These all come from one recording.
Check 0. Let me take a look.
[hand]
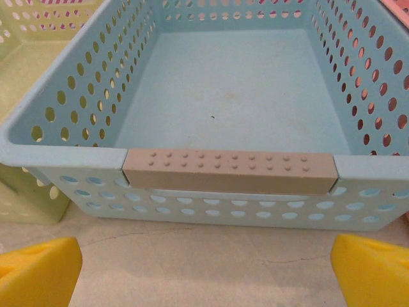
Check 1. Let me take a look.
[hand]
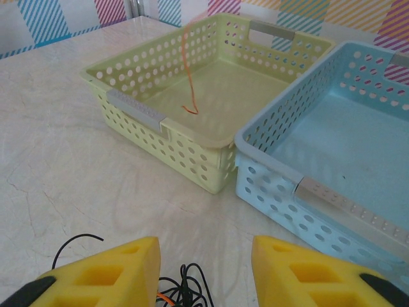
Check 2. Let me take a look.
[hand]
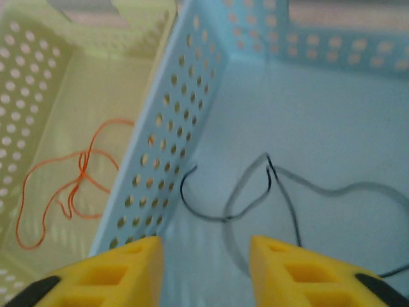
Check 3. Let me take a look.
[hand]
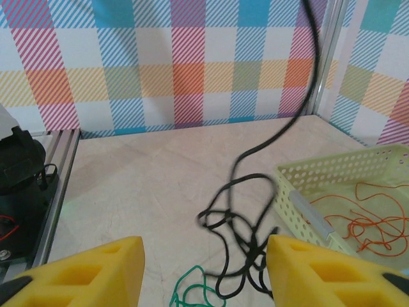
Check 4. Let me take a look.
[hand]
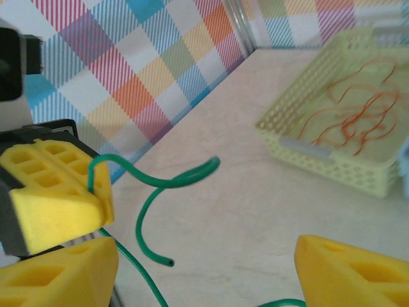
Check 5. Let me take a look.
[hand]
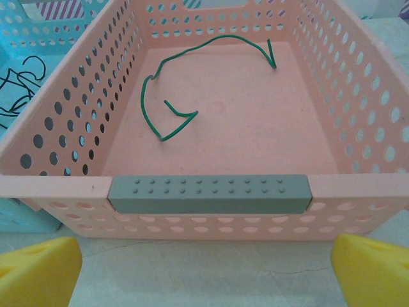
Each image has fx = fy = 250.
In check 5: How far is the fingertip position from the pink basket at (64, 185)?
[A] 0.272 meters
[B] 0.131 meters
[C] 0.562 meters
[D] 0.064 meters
[D] 0.064 meters

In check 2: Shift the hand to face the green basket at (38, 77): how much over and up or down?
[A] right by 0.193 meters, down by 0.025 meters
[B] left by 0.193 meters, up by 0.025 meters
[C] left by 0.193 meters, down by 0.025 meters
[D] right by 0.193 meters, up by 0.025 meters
[B] left by 0.193 meters, up by 0.025 meters

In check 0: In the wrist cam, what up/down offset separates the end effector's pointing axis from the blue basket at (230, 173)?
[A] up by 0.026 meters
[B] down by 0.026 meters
[A] up by 0.026 meters

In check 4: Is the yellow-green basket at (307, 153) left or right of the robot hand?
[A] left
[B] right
[B] right

